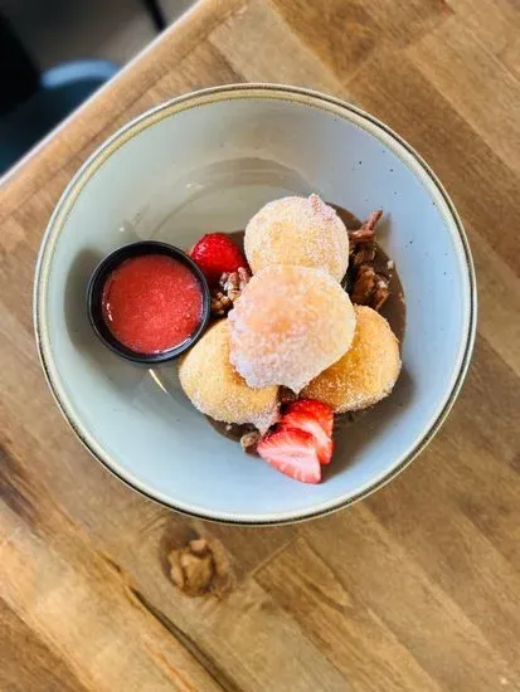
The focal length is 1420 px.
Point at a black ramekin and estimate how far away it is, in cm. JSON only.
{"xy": [98, 293], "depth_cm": 71.6}
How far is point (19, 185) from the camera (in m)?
0.747
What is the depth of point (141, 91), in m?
0.747
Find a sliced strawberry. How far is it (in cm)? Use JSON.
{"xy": [292, 453], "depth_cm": 70.8}
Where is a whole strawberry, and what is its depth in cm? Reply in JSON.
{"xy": [217, 256], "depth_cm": 73.3}
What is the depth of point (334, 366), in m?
0.703
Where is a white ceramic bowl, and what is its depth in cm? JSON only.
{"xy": [220, 194], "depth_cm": 76.0}
